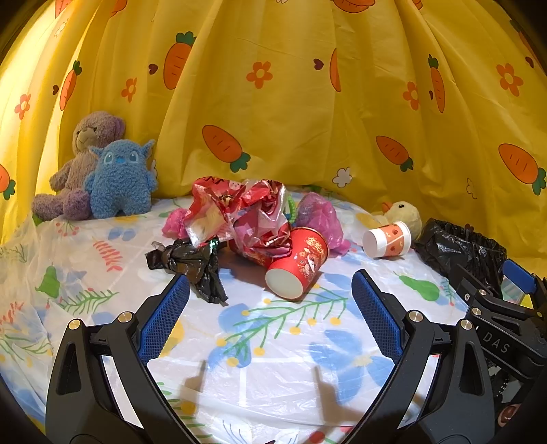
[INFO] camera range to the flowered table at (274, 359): 16.8cm
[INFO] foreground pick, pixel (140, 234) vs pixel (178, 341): pixel (178, 341)
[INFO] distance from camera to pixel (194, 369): 14.4cm
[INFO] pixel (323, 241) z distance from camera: 28.3cm
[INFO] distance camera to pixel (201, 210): 30.3cm
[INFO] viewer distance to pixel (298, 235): 28.1cm
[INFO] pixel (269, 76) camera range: 45.5cm
